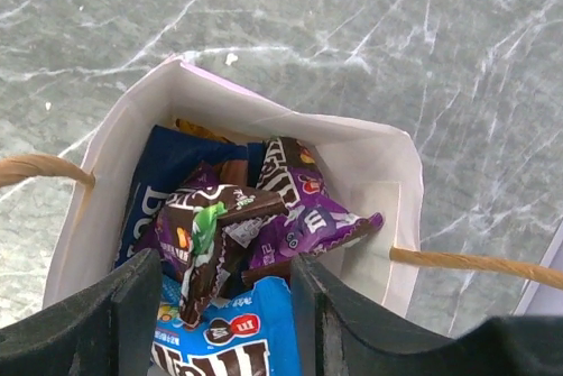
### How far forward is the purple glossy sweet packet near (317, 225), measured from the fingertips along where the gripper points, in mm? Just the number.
24

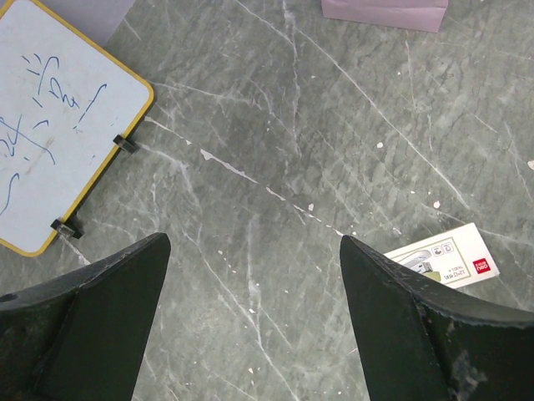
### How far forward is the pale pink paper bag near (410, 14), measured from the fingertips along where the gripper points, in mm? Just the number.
348

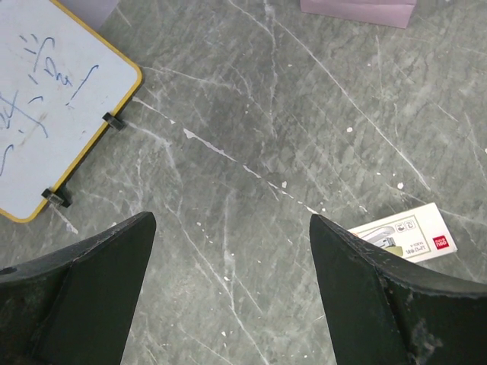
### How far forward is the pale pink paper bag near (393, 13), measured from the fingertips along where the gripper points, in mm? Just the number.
342

